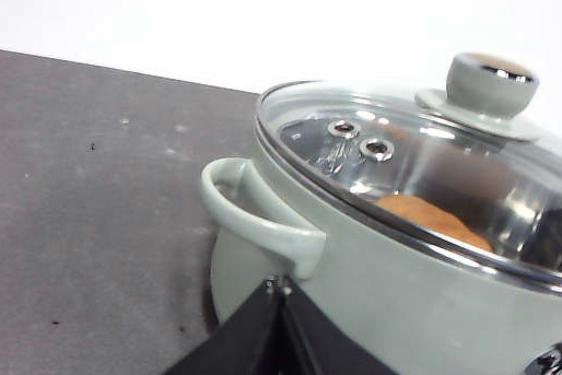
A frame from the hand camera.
Distance from the claw tips to the knob is estimated at 0.175m.
